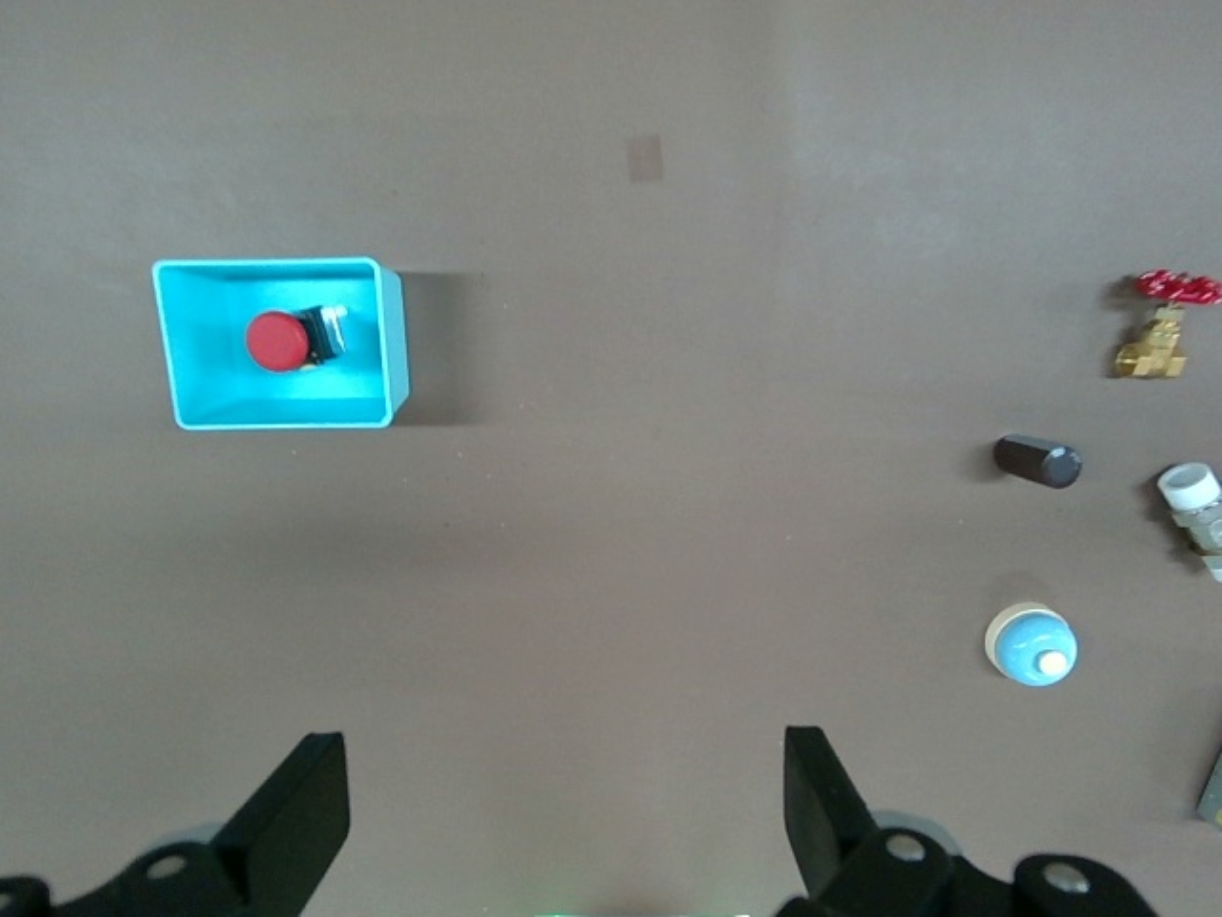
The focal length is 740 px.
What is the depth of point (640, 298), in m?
0.53
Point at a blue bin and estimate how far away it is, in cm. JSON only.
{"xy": [210, 300], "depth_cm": 50.9}
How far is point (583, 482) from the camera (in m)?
0.57
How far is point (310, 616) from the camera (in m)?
0.59
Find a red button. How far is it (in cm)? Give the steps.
Location: (277, 342)
Edge pixels: (247, 341), (308, 341)
Apparent size = 308 - 247 = 61 px
True size ≈ 3.8 cm
Depth = focal length × true size / apparent size = 740 × 3.8 / 61 = 46.1 cm
